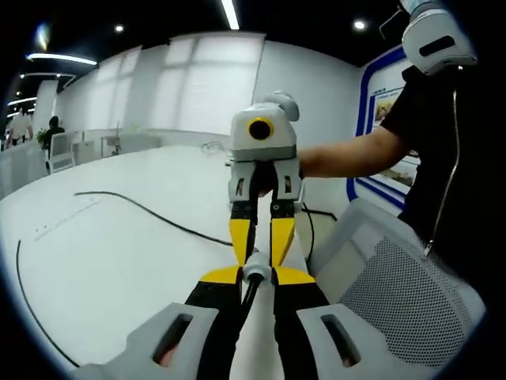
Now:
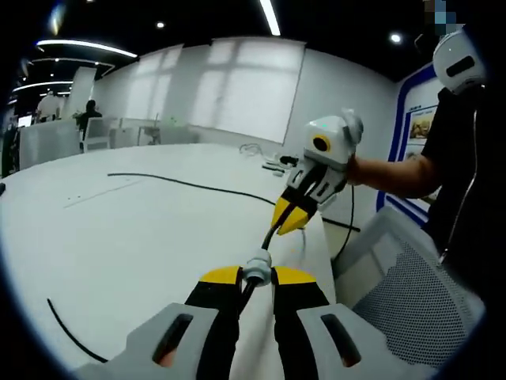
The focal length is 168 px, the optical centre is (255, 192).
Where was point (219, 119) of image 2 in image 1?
[180, 120]
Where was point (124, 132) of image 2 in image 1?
[87, 145]
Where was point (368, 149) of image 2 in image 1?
[333, 134]
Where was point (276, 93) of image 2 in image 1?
[236, 88]
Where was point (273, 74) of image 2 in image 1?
[232, 69]
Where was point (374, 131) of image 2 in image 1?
[338, 116]
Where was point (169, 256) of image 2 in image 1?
[140, 278]
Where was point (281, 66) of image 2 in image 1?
[240, 60]
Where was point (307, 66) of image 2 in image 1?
[267, 58]
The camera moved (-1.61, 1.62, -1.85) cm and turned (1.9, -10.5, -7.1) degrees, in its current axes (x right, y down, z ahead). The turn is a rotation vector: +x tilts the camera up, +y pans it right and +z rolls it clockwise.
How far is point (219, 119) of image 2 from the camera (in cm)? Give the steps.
Same point in image 1: (180, 120)
Lens distortion: too large to triangulate
Estimated depth ≈ 251.9 cm
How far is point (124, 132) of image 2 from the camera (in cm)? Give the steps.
Same point in image 1: (87, 145)
Lens distortion: too large to triangulate
Estimated depth ≈ 240.1 cm
